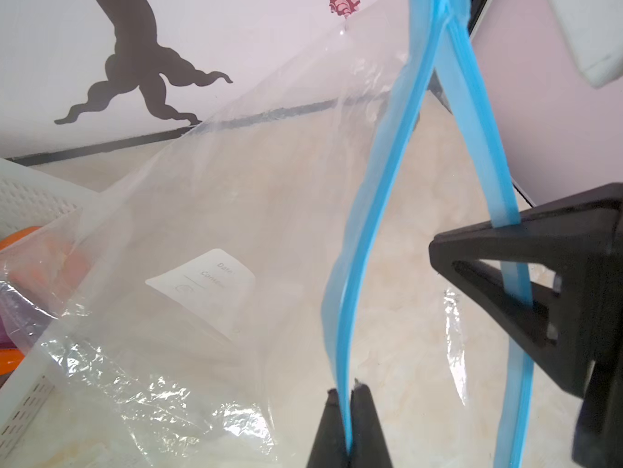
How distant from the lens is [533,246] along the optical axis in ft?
0.334

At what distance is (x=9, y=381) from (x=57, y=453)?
0.369 ft

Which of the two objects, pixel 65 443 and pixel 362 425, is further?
pixel 65 443

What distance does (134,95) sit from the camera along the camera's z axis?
0.503 meters

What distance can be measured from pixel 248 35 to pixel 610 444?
0.585m

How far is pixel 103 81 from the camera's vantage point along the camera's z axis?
476 mm

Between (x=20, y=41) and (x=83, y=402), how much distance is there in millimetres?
401

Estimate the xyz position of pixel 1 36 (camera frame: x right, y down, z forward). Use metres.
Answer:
(-0.359, -0.216, 0.401)

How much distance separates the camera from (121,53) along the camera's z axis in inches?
18.11

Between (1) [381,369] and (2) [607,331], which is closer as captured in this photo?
(2) [607,331]

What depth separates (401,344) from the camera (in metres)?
0.392

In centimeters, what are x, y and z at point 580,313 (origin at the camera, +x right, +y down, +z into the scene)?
(9.0, 2.5, 9.3)

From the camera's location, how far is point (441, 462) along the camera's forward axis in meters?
0.330

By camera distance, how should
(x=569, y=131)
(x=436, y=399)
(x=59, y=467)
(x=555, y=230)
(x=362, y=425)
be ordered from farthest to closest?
(x=569, y=131)
(x=436, y=399)
(x=59, y=467)
(x=555, y=230)
(x=362, y=425)

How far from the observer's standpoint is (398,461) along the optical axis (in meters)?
0.329

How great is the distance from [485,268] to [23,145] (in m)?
0.622

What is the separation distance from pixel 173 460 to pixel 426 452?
26.5cm

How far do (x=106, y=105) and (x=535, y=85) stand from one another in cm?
73.3

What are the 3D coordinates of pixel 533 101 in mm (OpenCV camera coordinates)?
(430, -238, 543)

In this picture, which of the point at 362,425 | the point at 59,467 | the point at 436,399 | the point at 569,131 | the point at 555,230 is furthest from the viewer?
the point at 569,131

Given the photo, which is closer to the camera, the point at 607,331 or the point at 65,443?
the point at 607,331

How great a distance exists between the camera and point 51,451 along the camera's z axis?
318 millimetres

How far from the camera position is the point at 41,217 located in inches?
14.53
